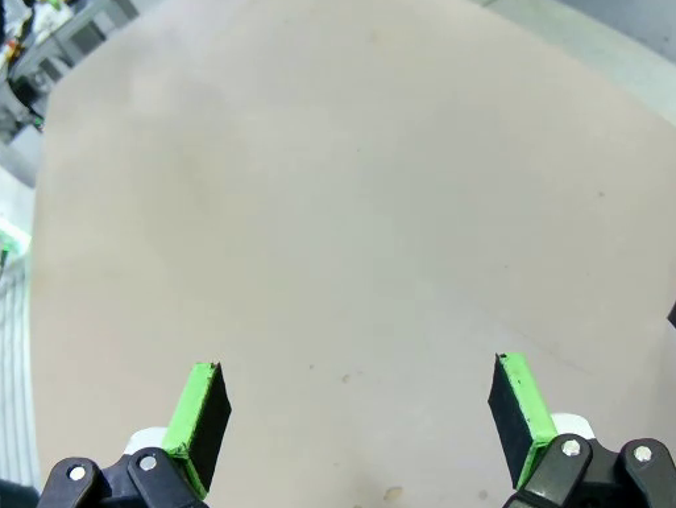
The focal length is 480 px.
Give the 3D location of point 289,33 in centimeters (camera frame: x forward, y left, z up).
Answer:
(55.6, 6.0, 27.5)

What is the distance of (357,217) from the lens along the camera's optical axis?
14.26 inches

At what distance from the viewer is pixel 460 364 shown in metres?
0.275

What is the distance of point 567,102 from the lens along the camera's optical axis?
1.133 feet

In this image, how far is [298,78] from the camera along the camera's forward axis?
1.614 feet

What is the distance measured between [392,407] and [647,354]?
0.156 metres

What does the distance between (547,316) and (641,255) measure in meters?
0.076

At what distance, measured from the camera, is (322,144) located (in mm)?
421

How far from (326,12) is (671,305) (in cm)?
50.7

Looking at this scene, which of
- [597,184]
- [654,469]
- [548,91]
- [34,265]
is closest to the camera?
[654,469]

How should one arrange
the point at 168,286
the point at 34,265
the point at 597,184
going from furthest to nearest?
the point at 34,265 → the point at 168,286 → the point at 597,184

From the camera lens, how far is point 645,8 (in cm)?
158.3

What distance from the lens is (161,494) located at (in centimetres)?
8.1

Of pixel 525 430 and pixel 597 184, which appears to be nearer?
pixel 525 430

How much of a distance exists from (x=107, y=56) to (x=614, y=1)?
2.018 m

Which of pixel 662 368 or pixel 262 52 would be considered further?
pixel 262 52

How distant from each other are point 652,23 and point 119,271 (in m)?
2.112

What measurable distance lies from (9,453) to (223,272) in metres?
0.535

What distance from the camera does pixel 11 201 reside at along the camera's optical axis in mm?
749

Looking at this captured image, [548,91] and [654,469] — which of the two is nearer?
[654,469]

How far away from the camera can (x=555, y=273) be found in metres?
0.281

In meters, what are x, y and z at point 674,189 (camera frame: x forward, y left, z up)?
(0.274, -0.233, 0.044)

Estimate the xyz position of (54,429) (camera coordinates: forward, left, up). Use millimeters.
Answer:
(366, 258, -162)
